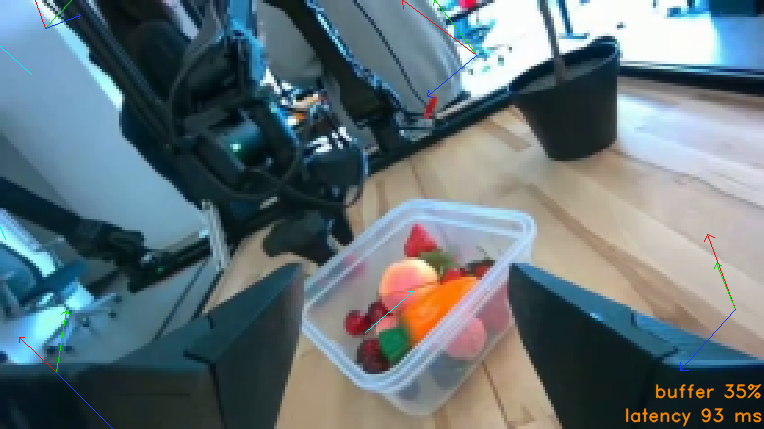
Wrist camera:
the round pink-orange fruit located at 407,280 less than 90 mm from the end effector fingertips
no
